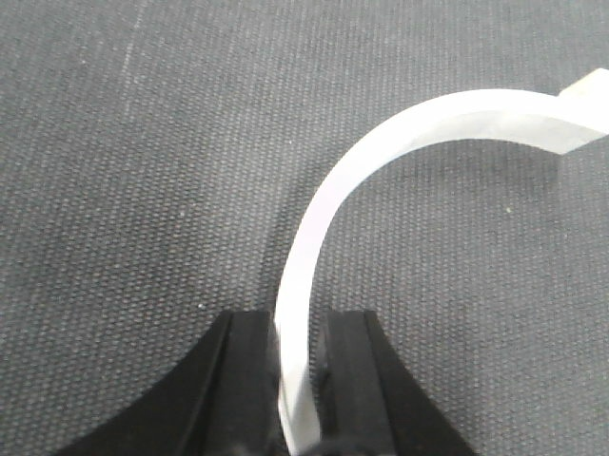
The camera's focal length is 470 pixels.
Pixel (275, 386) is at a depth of 9.6 centimetres.
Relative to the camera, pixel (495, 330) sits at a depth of 15.5 centimetres.
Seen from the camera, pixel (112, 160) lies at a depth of 15.2 centimetres.
